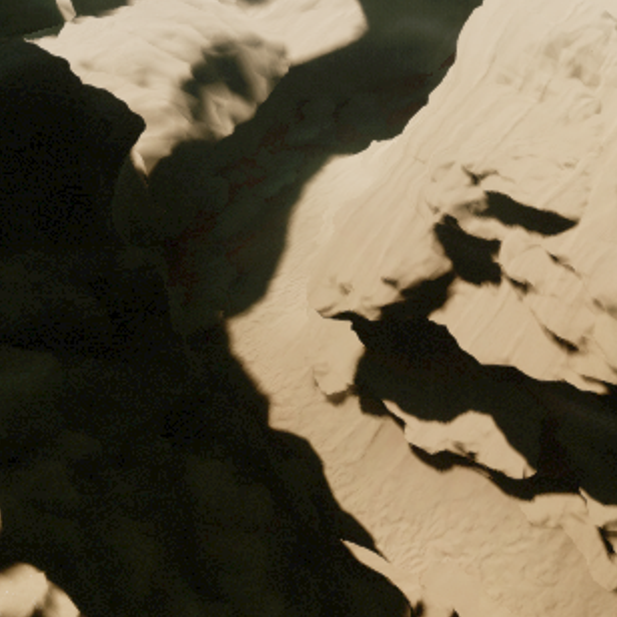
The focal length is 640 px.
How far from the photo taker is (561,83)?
19422 mm

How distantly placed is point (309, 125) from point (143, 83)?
29.6ft

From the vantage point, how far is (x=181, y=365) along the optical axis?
15.6 meters

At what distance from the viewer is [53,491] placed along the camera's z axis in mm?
10162

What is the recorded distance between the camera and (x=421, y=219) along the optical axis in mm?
19066

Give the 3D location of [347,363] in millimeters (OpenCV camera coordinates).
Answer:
(1356, 1855, 20809)

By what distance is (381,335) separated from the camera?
1968cm

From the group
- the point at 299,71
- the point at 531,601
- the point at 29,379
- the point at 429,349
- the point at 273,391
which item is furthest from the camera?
the point at 299,71

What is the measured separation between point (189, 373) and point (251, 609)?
6.42 metres

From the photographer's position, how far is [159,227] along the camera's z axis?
25.8 meters

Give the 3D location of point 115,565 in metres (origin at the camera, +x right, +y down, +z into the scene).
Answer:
(-2.81, 3.84, 9.61)

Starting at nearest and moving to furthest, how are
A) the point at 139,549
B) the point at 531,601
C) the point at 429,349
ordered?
the point at 139,549 < the point at 531,601 < the point at 429,349

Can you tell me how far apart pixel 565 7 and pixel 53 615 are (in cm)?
2170

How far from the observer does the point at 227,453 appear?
13.8 m

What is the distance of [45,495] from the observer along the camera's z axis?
10.0 meters

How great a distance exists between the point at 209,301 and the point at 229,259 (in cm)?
275

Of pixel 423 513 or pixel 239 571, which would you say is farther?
pixel 423 513

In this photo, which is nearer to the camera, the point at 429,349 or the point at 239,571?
the point at 239,571

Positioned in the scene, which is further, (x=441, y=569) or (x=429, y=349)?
(x=429, y=349)

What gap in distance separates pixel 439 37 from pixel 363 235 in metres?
20.9

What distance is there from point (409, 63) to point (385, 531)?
1074 inches

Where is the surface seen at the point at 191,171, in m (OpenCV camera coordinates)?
(-4.72, -5.61, 28.07)

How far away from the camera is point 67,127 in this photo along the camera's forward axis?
16.9m
